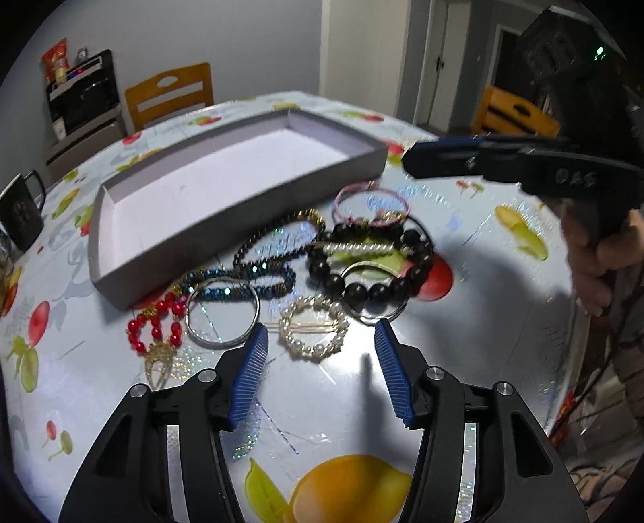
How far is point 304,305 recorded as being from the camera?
0.153m

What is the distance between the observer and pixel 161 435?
0.056 metres

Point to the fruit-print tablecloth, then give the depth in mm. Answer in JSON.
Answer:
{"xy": [482, 249], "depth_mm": 192}

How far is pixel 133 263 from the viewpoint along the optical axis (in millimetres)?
126

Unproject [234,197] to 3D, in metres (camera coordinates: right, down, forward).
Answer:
(-0.085, -0.067, 0.224)

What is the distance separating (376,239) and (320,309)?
75 mm

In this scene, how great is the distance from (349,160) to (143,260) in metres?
0.183

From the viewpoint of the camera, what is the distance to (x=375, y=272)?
6.75 inches

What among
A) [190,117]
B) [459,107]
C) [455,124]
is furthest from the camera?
[455,124]

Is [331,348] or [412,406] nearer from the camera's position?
[412,406]

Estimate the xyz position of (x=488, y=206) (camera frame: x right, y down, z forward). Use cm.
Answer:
(19.7, -7.2, 24.0)

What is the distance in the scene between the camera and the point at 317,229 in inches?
7.79

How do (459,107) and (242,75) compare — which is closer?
(242,75)

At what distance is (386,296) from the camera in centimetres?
14.8

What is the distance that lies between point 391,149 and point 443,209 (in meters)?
0.142

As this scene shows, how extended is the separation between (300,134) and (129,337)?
12.88 inches

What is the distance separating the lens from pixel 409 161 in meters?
0.123

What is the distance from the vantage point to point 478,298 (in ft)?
0.518
